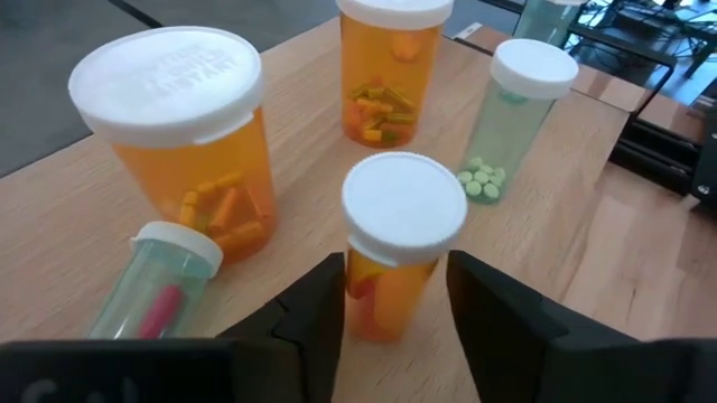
Query: Does `assert z(the tall orange bottle seen at x=392, y=67) >= z(the small orange bottle seen at x=398, y=260)` pass, with z the distance along the camera's optical axis?
Result: yes
Query: With x set to the large orange bottle seen at x=180, y=134's center column, would img[:, :x] contain the pale green bottle seen at x=510, y=116's center?
Result: no
Query: If a tracker's offset is estimated x minus true x (rightward positive), and it put the estimate on the pale green bottle seen at x=510, y=116 when the truth was the tall orange bottle seen at x=392, y=67, is the offset negative or positive?
Result: positive
Query: To get closer to the large orange bottle seen at x=180, y=134, which way should the gripper slide sideways in the camera's view, left or right?
Result: left
